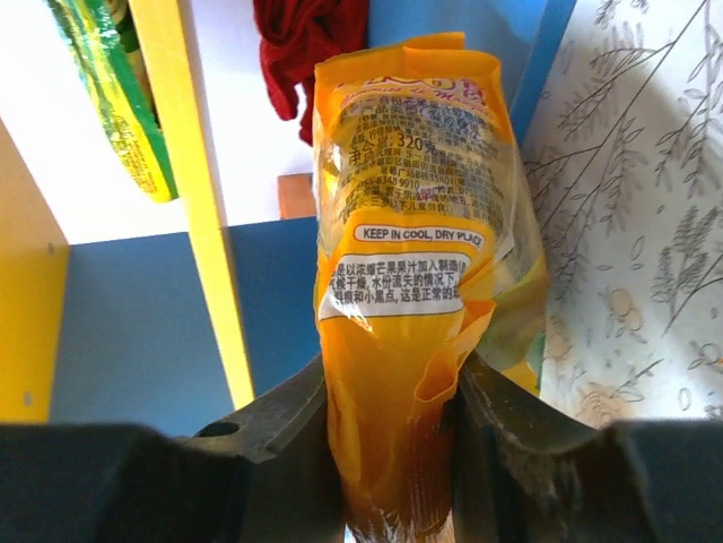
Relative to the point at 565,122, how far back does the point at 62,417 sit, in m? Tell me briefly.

By about 0.168 m.

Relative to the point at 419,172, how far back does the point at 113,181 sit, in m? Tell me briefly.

By about 0.620 m.

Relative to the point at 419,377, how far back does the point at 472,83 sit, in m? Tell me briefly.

By about 0.032 m.

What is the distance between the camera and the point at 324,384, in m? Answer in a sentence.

That's 0.099 m.

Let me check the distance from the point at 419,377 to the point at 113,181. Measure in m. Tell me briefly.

About 0.745 m, straight-line.

